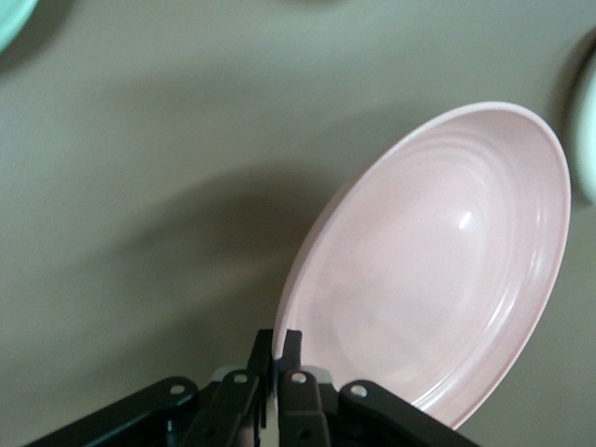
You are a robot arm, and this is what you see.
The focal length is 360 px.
- deeper object, the spot at column 575, row 130 vs the spot at column 361, row 157: The spot at column 575, row 130.
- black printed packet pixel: Black printed packet not found.
- the spot at column 153, row 80 z distance from camera: 20.2 cm.
